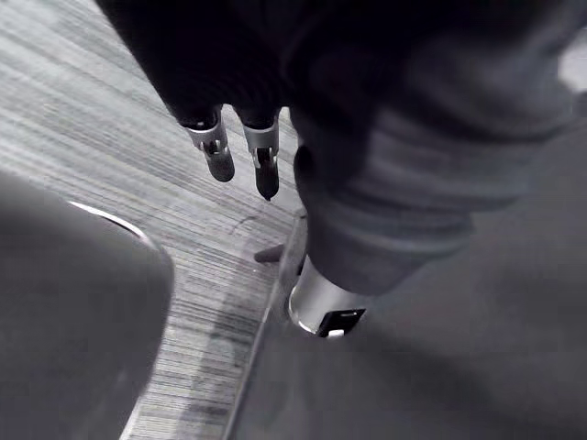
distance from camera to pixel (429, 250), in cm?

Roughly 6.6 cm.

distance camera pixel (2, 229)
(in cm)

It's about 8.9 cm away.

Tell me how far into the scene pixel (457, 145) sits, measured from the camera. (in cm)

The camera is 4.9 cm from pixel (457, 145).

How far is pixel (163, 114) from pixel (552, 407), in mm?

About 646 mm, straight-line.

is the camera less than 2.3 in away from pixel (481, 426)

nope

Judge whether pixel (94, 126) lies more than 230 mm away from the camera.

yep

